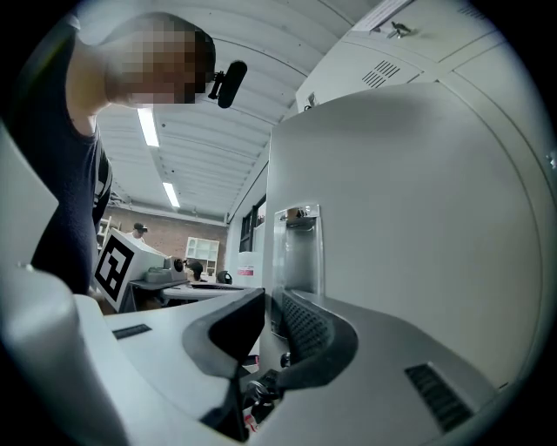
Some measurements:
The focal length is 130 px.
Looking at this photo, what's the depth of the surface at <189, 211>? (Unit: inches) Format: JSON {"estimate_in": 149}
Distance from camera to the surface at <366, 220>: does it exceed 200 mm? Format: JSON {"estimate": false}
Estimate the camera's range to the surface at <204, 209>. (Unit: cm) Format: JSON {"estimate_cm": 394}
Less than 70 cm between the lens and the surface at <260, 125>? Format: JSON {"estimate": false}
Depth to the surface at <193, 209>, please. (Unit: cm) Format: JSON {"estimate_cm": 366}
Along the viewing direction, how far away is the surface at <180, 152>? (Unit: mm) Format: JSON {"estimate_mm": 1797}
